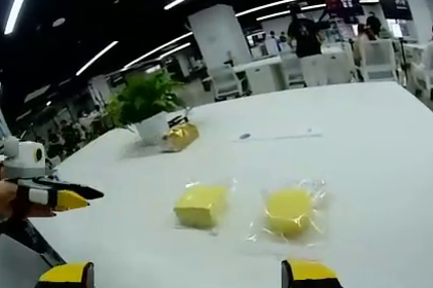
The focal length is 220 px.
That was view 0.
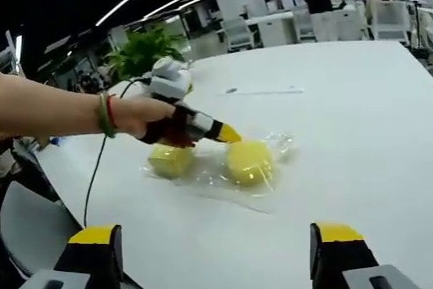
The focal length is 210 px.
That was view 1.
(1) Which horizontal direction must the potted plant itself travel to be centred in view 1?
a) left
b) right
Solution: b
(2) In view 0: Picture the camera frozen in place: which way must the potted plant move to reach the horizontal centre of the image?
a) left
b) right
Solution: b
